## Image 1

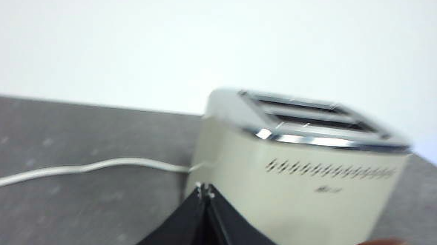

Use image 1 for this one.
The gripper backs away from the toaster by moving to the left.
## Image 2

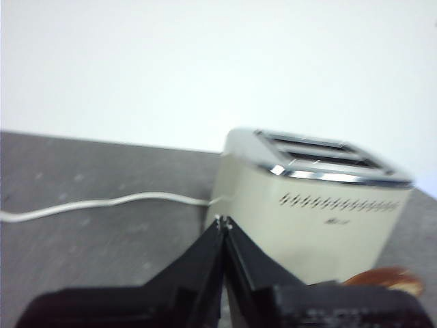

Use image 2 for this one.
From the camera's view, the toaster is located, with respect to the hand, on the right.
